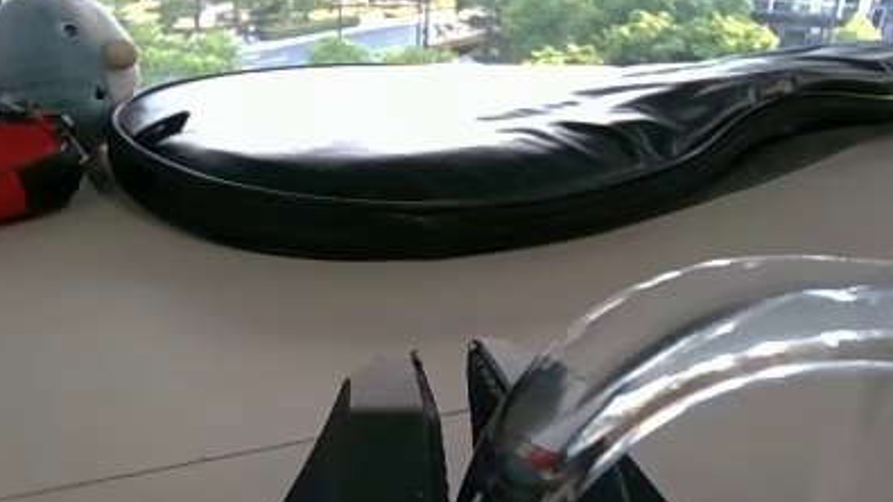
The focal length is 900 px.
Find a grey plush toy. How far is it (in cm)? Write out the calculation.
Location: (57, 50)
Edges: (37, 102), (92, 1)
Span in pixels = √((92 - 37)² + (102 - 1)²) = 115 px
Physical span ≈ 4.9 cm
Distance = focal length × physical span / span in pixels = 900 × 4.9 / 115 = 38.3 cm
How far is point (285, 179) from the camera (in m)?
0.31
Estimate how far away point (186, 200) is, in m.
0.31
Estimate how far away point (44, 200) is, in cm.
32.5
